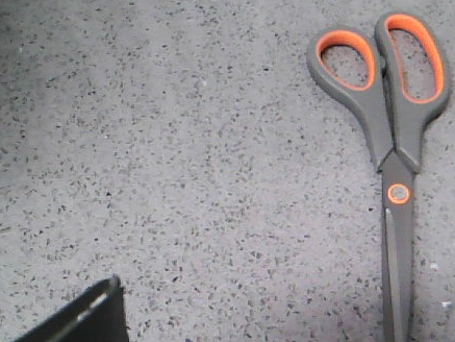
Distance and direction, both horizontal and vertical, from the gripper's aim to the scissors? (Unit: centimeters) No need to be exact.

5cm to the right, 0cm up

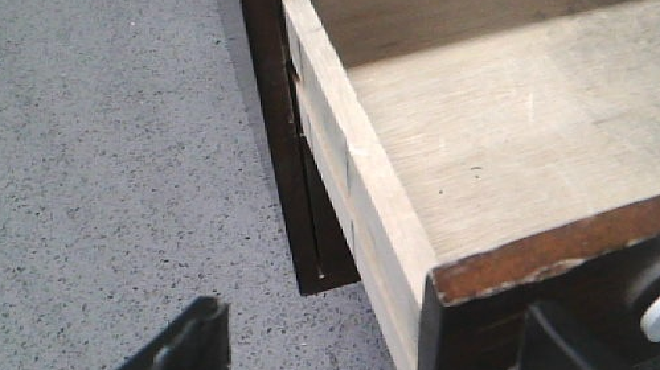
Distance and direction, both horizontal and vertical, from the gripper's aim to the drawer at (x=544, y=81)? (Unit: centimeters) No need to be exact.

7cm to the right, 1cm up

